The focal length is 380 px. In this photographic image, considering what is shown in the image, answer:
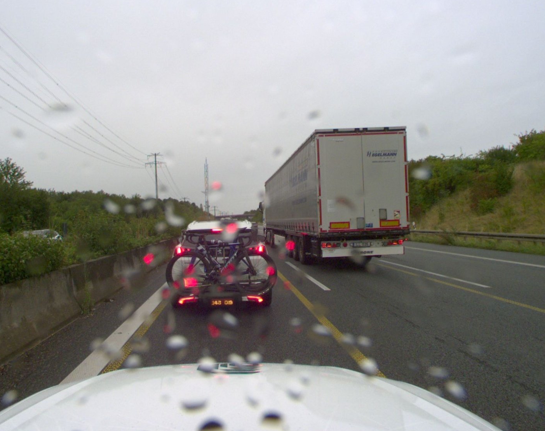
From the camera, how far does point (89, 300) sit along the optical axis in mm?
6166

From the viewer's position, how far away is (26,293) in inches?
179

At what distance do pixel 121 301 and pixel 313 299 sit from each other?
3.77 m

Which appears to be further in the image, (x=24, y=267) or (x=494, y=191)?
(x=494, y=191)

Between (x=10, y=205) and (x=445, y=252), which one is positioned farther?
(x=10, y=205)

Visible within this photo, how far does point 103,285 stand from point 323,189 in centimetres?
619

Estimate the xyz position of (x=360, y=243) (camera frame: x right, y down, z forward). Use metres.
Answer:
(2.83, 0.93, 13.14)

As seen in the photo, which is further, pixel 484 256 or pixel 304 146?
pixel 484 256

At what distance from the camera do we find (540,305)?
7076mm

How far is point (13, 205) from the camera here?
38526mm

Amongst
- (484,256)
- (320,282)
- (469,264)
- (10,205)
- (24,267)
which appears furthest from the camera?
(10,205)

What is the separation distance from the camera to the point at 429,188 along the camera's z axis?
3974 centimetres

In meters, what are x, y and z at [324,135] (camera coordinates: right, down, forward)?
(1.33, -2.14, 10.62)

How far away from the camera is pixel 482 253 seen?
17373mm

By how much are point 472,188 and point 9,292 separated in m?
34.6

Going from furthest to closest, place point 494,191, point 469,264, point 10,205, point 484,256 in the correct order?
point 10,205 → point 494,191 → point 484,256 → point 469,264

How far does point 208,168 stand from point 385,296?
5923cm

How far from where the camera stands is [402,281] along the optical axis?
33.1 feet

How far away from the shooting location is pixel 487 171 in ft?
127

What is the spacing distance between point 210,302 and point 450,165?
39.9 m

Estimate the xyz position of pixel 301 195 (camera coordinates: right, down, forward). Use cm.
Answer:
(86, -66, 1290)

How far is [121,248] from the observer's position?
8809 mm

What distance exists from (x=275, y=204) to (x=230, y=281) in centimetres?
1363
